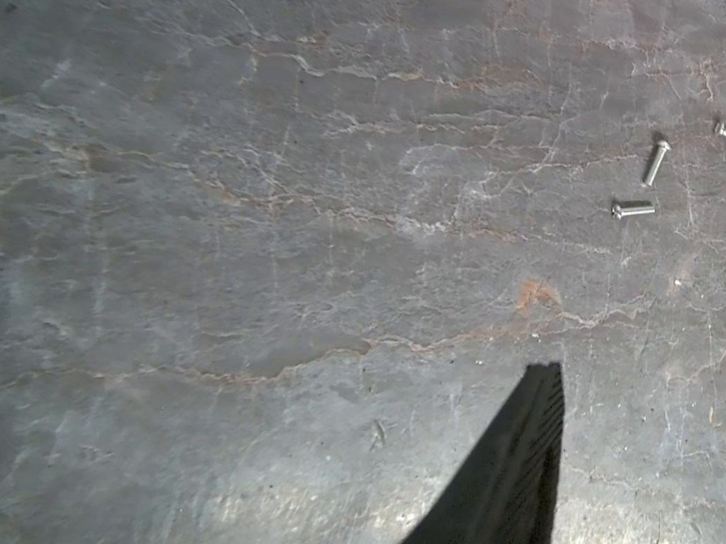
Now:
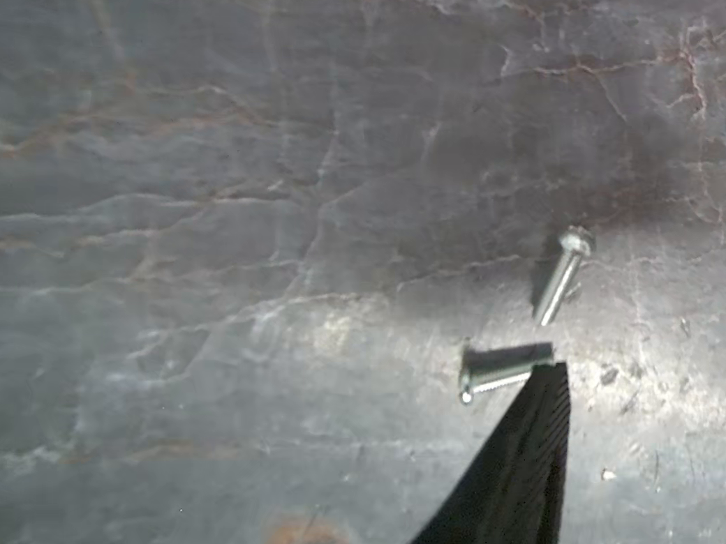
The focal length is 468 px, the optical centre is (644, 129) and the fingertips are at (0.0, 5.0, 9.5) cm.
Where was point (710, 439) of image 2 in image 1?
out of view
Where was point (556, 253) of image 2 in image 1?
[655, 151]
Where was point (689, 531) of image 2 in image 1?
[719, 326]
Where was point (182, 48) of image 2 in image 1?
[519, 53]
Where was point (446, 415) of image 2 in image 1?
[603, 234]
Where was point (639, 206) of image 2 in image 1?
[686, 138]
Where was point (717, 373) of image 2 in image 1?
out of view
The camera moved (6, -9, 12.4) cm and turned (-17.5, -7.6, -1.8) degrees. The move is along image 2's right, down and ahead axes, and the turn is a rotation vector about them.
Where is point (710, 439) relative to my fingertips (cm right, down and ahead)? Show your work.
Match in image 1: out of view, so can't triangulate
Estimated depth: about 13.5 cm
Right of the camera: about 1.9 cm
Down from the camera: about 8.4 cm
Offset = (right, down, depth) - fingertips = (1.9, 8.4, 13.5) - (0.0, 5.0, 9.5) = (1.9, 3.4, 4.0) cm
Between the fingers? no
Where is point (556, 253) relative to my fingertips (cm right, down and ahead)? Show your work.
Match in image 1: (655, 151)
Lens distortion: small
With the camera's turn undone = (655, 151) rotated by (17.5, 7.6, 1.8) degrees = (721, 6)
Parallax in y = 6 - 253 = -247 px
Pixels from centre = 6 - 129 = -123 px
Depth = (focal length * move down - pixels from centre * move ahead) / parallax = (468 * (-9) - (-123) * 12.4) / (-247) = (-4212 - (-1525.2)) / (-247) = -2686.8 / (-247) = 10.9 cm
Right of the camera: about -2.1 cm
Down from the camera: about 2.7 cm
Offset = (right, down, depth) - fingertips = (-2.1, 2.7, 10.9) - (0.0, 5.0, 9.5) = (-2.1, -2.3, 1.4) cm
Between the fingers? no
